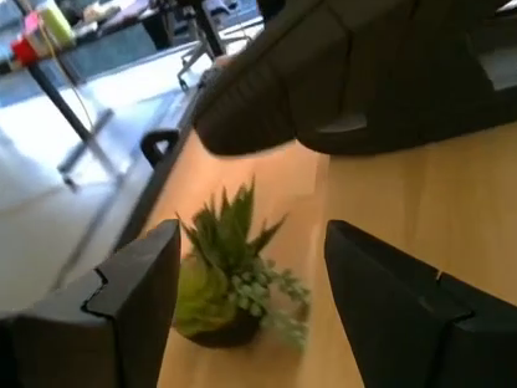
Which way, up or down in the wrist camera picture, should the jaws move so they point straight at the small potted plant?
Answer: Down
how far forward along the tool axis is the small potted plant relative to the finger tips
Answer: 193 mm
